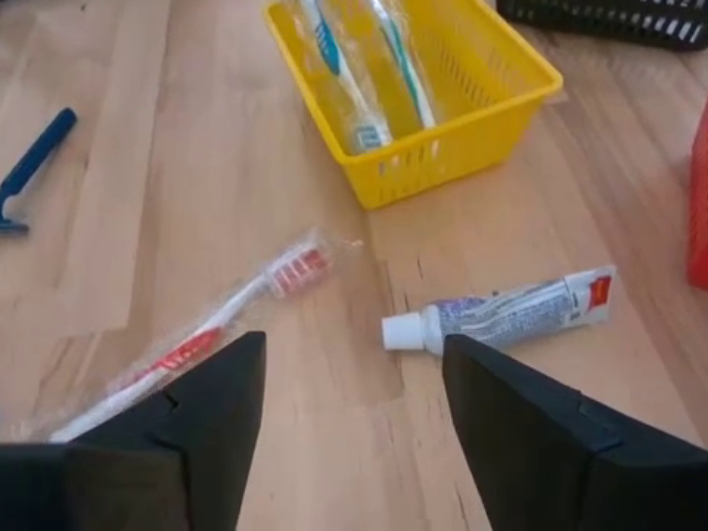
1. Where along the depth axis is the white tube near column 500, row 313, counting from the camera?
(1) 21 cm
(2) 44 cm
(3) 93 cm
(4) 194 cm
1
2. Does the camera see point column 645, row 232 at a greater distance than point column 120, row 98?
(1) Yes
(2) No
2
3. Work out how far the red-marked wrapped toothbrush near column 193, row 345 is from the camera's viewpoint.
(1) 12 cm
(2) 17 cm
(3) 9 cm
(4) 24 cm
4
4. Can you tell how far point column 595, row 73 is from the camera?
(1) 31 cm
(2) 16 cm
1
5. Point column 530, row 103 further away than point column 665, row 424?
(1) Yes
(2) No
1
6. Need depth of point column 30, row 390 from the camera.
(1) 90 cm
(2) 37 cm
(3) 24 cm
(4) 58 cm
3
